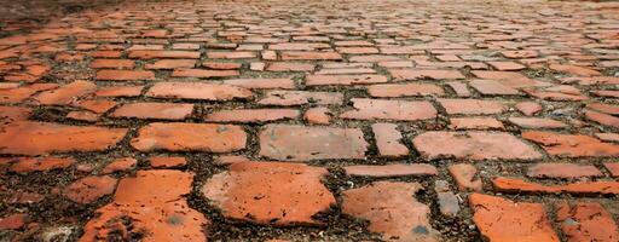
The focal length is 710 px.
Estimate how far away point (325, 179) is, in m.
1.069
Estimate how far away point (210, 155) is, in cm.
114.1
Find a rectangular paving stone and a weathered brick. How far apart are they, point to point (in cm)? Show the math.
Rectangular paving stone: pixel (473, 145), depth: about 118.5 cm
Weathered brick: pixel (267, 195), depth: about 102.1 cm
Difference across the image: about 33.8 cm
Depth difference = 118.5 - 102.1 = 16.4 cm
Total distance = sqrt(difference across the image^2 + depth difference^2) = sqrt(33.8^2 + 16.4^2) = 37.6 cm
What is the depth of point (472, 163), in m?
1.115
